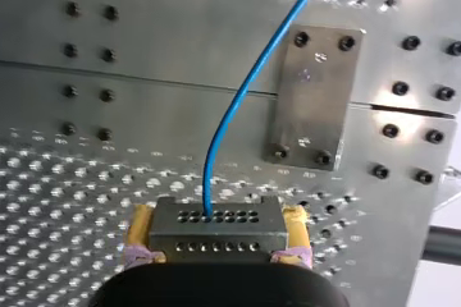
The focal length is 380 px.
Check whether the small screwed-on metal plate at pixel (x=319, y=70) measures more than 3.4 cm from side to side. Reply YES or NO.
Answer: YES
Guess how far the small screwed-on metal plate at pixel (x=319, y=70) is from the lens. In centimetres, please. Roughly is fine.
Answer: about 27 cm
